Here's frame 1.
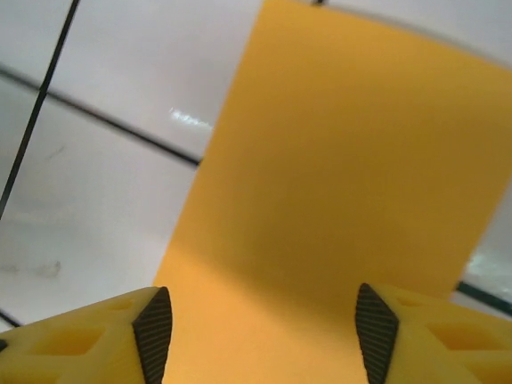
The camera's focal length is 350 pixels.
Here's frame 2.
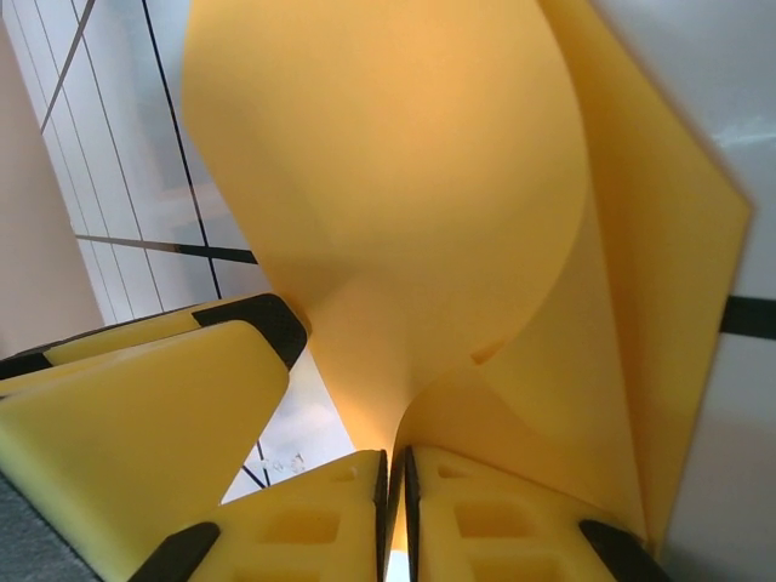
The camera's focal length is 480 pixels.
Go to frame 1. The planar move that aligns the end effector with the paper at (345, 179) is 2.9 centimeters to the right and 1.7 centimeters up.
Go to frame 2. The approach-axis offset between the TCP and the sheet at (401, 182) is 0.9 centimeters.
